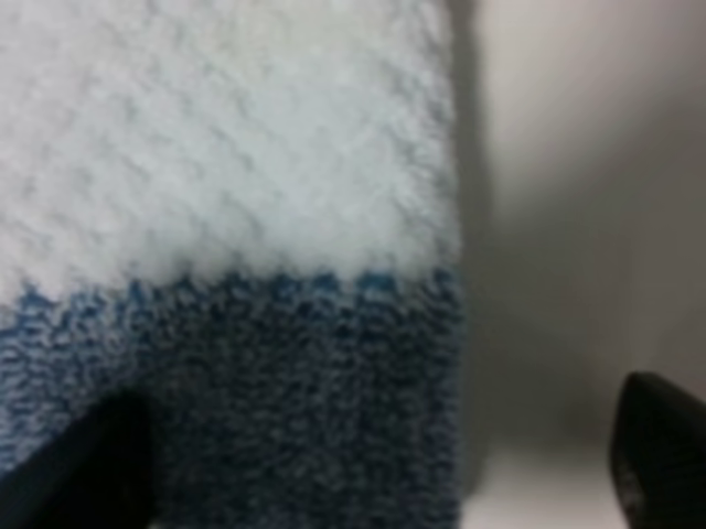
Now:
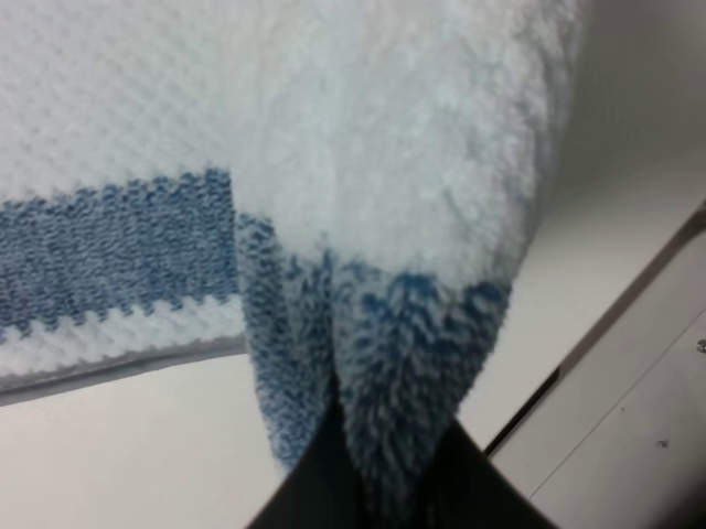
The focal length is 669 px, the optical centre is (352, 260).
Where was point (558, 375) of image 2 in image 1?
out of view
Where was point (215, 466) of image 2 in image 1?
out of view
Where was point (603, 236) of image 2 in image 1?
out of view
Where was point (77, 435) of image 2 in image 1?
out of view
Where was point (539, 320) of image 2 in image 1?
out of view
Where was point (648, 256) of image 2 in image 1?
out of view
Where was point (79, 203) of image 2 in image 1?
out of view
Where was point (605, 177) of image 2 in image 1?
out of view
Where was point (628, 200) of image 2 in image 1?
out of view
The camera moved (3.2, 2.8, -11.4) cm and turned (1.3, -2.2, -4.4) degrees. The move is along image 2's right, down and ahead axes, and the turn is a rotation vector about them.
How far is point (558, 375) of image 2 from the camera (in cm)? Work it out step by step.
Same point in image 1: out of view, so can't triangulate
Estimated depth ≈ 24.5 cm
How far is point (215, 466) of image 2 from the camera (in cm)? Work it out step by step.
Same point in image 1: out of view, so can't triangulate
Estimated depth ≈ 25.6 cm
